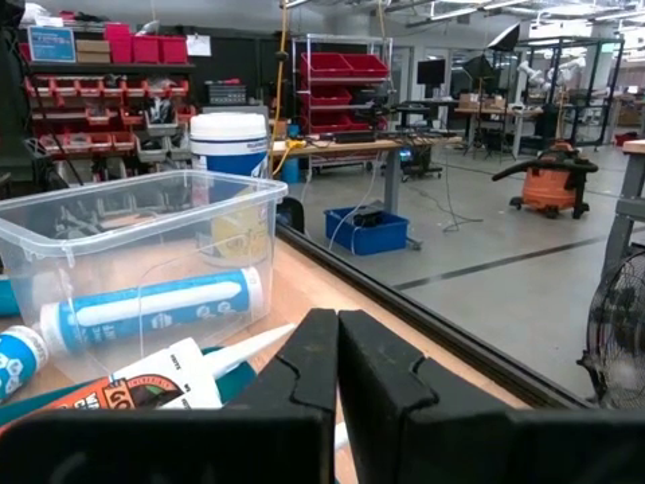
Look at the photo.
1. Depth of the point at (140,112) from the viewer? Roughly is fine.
7 feet
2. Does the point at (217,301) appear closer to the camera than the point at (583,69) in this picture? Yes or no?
Yes
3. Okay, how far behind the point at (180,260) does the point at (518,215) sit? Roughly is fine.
11 feet
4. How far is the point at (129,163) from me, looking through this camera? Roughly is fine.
7 feet
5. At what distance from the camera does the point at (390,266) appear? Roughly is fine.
9 feet
